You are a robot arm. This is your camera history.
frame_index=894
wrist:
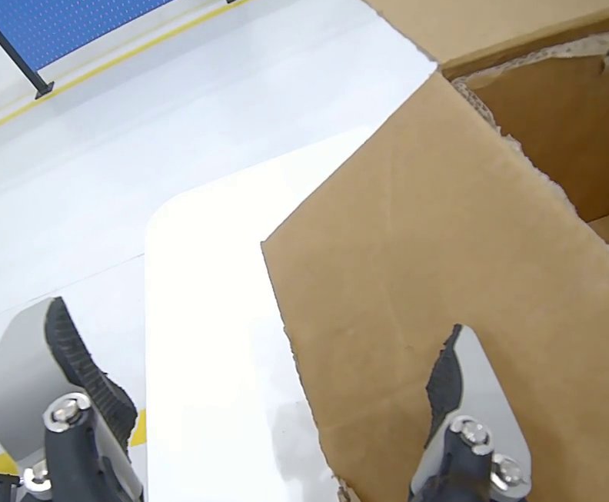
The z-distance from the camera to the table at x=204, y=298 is 12.7 inches.
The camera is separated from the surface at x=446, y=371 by 4.2 inches.
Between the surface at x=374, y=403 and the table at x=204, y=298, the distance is 8.6 inches.
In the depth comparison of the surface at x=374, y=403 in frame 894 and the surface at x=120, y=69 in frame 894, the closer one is the surface at x=374, y=403 in frame 894.
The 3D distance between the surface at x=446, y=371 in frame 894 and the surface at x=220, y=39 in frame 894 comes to 95.6 inches.
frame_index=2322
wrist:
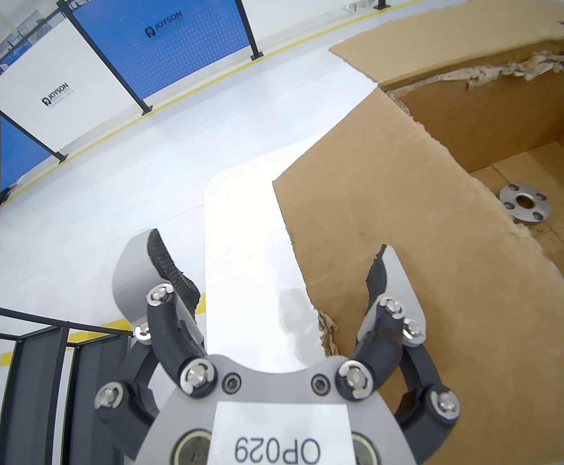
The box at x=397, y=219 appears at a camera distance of 4.8 inches.
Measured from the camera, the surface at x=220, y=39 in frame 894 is 85.0 inches away.
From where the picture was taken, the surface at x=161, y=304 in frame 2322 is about 3.2 inches away.
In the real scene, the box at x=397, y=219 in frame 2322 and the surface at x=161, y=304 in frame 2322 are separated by 5.1 inches, point to point.
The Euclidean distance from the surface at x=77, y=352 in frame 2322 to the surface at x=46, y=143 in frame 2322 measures 111.6 inches.
